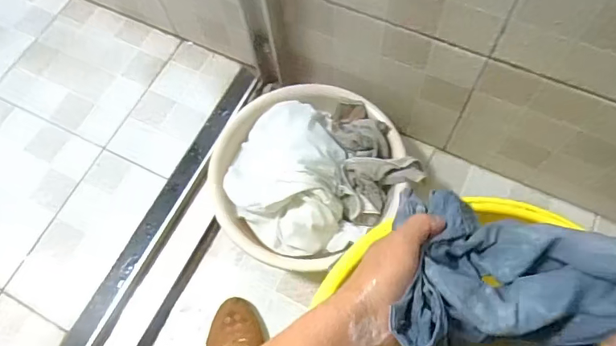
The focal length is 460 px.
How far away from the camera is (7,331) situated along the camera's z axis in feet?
2.471

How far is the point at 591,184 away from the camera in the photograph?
73.1cm

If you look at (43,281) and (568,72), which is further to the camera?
(43,281)

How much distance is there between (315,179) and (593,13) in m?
0.406

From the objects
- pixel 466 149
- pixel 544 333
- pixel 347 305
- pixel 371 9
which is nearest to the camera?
pixel 347 305

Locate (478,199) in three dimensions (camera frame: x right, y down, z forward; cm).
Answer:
(18.1, 2.9, 48.8)

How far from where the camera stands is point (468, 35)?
22.99 inches

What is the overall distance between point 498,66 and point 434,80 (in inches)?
4.48

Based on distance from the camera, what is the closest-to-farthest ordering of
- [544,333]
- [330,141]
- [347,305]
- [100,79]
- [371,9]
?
[347,305] → [544,333] → [371,9] → [330,141] → [100,79]

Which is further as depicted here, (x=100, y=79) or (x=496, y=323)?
(x=100, y=79)

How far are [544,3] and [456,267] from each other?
31.4 cm

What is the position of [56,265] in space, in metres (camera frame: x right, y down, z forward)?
(-0.430, 0.159, 0.786)

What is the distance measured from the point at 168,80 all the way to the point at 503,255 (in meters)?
0.745

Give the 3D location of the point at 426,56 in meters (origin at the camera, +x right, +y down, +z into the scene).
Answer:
(0.169, -0.165, 0.653)

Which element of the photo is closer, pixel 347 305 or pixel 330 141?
pixel 347 305

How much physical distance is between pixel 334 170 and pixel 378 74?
0.173 m

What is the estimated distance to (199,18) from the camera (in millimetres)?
854

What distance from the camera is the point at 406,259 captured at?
1.165 ft

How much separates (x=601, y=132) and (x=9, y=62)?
1090 millimetres

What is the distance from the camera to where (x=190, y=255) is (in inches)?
30.93

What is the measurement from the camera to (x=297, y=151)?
72.3 cm

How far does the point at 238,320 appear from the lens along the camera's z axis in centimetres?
73.8

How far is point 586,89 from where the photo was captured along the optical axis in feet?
1.889
